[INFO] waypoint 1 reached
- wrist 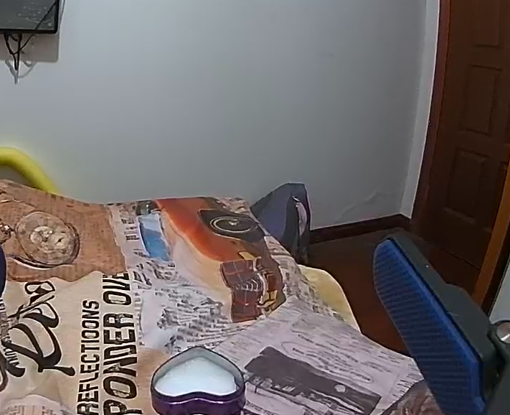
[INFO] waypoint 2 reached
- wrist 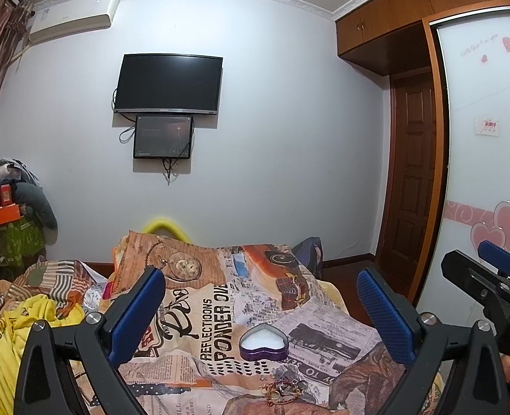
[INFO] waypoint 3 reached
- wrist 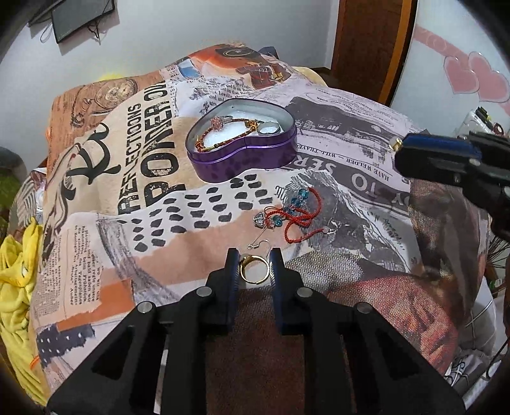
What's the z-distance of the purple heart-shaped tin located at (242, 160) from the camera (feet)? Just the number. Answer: 0.5
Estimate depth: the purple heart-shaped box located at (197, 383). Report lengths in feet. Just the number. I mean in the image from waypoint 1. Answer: 1.5
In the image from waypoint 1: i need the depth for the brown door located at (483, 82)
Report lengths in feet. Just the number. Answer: 6.2
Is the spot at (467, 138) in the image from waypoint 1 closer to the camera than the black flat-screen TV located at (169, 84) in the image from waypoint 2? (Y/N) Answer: N
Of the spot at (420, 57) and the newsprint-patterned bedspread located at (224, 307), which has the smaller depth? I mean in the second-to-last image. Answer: newsprint-patterned bedspread located at (224, 307)
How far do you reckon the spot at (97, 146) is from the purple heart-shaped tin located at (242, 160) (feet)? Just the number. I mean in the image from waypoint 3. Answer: 0.7
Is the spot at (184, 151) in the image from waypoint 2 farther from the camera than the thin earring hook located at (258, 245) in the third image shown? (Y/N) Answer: Y
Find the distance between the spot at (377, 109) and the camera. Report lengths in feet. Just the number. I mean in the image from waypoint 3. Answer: 0.8
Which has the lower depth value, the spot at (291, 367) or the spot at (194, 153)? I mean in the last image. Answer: spot at (291, 367)
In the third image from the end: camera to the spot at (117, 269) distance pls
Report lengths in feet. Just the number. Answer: 2.6
